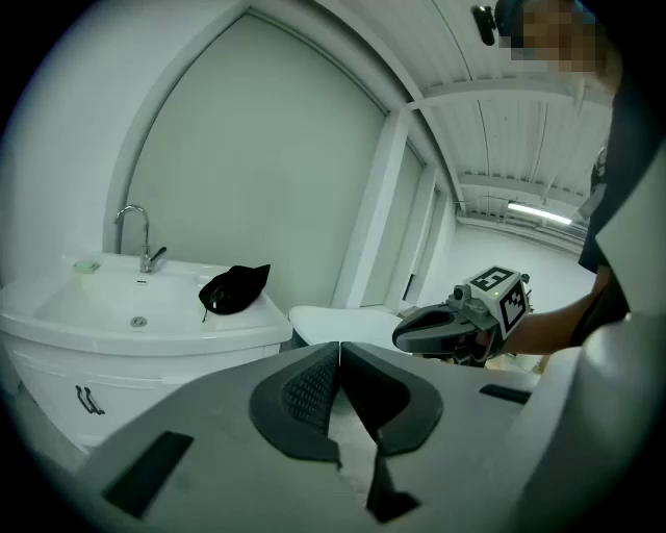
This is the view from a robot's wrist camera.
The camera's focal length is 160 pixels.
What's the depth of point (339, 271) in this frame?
55.6 inches
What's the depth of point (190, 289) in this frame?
19.3 inches
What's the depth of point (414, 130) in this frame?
52.5 inches
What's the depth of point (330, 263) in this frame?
51.8 inches
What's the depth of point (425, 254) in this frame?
98.8 inches
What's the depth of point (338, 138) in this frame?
39.6 inches
